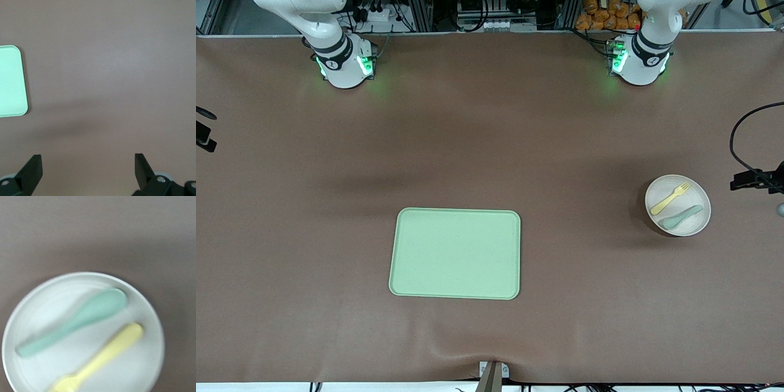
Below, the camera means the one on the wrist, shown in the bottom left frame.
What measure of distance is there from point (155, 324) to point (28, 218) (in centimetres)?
20.0

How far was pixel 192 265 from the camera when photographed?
0.408 metres

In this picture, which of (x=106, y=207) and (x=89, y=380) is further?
(x=89, y=380)

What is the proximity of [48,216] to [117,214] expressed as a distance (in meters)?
0.081

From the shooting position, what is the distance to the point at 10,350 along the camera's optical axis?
1.238 ft

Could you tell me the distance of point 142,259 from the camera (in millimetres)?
397

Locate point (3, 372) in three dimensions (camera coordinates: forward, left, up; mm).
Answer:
(388, 123, -102)

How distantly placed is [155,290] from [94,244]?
3.79 inches

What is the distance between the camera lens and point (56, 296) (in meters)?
0.381

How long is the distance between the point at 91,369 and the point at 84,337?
4.2cm

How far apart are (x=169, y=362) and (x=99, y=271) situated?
0.157 m

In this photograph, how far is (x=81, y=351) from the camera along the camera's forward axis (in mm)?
398

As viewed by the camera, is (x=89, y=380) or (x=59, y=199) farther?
(x=89, y=380)

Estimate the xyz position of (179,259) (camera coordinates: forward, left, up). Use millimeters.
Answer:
(404, -99, 40)

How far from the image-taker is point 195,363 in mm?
431

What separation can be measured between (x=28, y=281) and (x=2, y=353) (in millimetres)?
99

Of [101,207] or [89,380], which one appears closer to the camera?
[101,207]

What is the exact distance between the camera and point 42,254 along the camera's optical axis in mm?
375

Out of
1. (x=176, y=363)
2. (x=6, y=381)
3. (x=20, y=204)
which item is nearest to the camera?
(x=20, y=204)

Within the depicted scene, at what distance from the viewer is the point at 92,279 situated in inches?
15.03

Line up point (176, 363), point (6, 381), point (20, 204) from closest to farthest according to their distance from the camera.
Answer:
1. point (20, 204)
2. point (6, 381)
3. point (176, 363)

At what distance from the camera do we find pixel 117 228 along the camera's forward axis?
386 millimetres

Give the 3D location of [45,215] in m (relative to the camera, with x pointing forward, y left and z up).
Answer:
(0.369, 0.062, 0.090)
